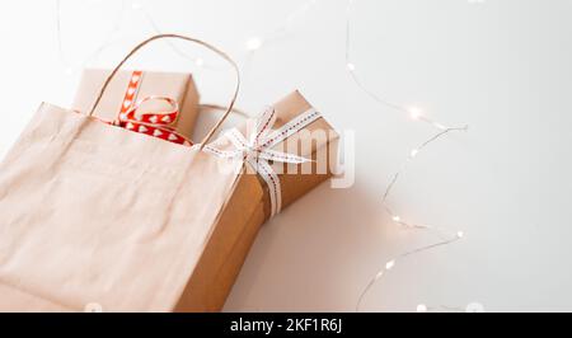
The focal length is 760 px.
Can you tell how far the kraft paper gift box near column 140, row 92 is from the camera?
The kraft paper gift box near column 140, row 92 sits about 76.0 centimeters away.
